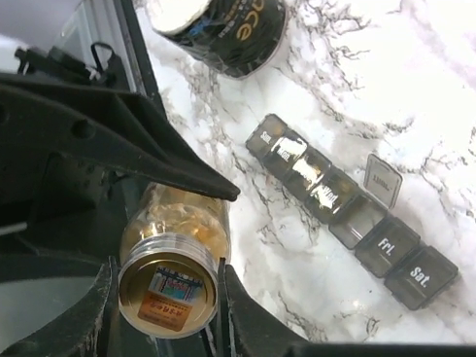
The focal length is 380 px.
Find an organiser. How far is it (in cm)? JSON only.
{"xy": [386, 245], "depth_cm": 26.3}
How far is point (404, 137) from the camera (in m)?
0.289
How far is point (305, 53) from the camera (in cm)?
35.9
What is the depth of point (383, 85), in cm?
30.6
